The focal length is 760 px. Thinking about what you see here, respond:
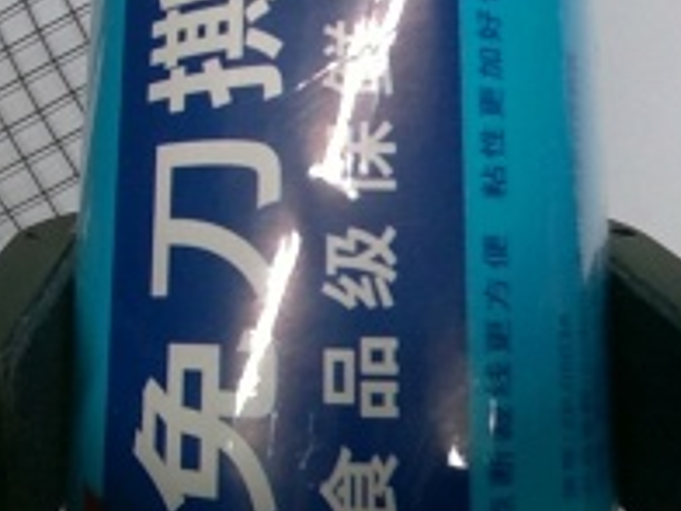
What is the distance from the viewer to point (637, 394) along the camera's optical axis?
8.4 cm

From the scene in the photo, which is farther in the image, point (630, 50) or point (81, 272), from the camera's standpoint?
point (630, 50)

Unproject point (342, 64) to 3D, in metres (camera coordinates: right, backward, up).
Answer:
(0.000, -0.068, 0.017)

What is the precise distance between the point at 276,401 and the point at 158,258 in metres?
0.02

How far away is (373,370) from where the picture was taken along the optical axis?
0.07 metres

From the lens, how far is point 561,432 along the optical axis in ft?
0.23

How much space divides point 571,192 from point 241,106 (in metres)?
0.03

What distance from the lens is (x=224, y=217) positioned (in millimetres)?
67

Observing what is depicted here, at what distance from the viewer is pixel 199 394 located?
66mm

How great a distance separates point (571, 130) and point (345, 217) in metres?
0.02

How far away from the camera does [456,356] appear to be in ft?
0.22

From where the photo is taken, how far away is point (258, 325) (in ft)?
0.22

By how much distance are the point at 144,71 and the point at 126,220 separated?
0.01 meters

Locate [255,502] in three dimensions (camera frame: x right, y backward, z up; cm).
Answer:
(-0.7, -6.5, -2.1)

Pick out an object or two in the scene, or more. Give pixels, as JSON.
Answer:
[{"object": "blue cling-film roll", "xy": [324, 234]}]

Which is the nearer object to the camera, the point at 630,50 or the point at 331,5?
the point at 331,5

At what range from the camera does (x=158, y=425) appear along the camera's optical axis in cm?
6.7
